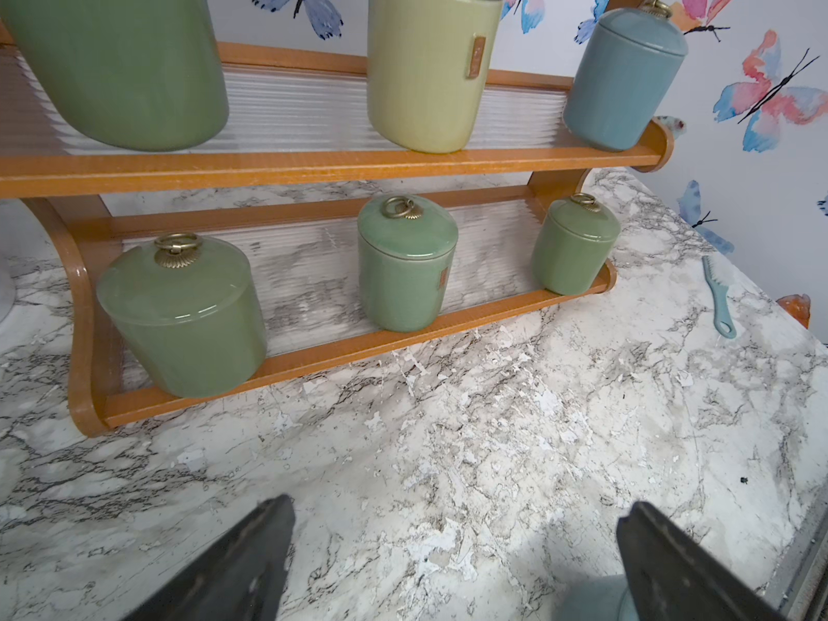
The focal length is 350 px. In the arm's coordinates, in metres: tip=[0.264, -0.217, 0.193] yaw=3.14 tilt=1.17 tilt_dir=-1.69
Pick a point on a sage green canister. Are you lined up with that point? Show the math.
Sage green canister: pixel (177, 296)
Where the gripper would land if lowered vertically: (384, 576)
Offset right in the image ≈ -0.138 m
Offset up in the image ≈ 0.110 m
Image right, in the arm's axes = (cos(yaw), sin(yaw)) = (cos(3.14), sin(3.14)) = (-1.000, 0.002)
Image up, in the arm's axes = (-sin(yaw), cos(yaw)) = (-0.002, -1.000)
Move = offset right · image right + offset up · image up = -0.138 · (-1.000, 0.002) + 0.110 · (-0.002, -1.000) = (0.138, -0.110) m
Target = tip + move = (0.264, -0.217) + (0.138, -0.110) = (0.402, -0.327) m
Distance to move = √(0.138² + (-0.110)²) = 0.176 m
Lined up (within 0.02 m)? 0.176 ≥ 0.02, so no
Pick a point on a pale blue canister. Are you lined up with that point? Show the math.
Pale blue canister: pixel (636, 48)
Where the gripper would land if lowered vertically: (384, 576)
Offset right in the image ≈ 0.127 m
Offset up in the image ≈ 0.286 m
Image right, in the arm's axes = (cos(yaw), sin(yaw)) = (cos(3.14), sin(3.14)) = (-1.000, 0.002)
Image up, in the arm's axes = (-sin(yaw), cos(yaw)) = (-0.002, -1.000)
Move = offset right · image right + offset up · image up = 0.127 · (-1.000, 0.002) + 0.286 · (-0.002, -1.000) = (-0.128, -0.286) m
Target = tip + move = (0.264, -0.217) + (-0.128, -0.286) = (0.136, -0.503) m
Distance to move = √((-0.128)² + (-0.286)²) = 0.313 m
Lined up (within 0.02 m)? 0.313 ≥ 0.02, so no
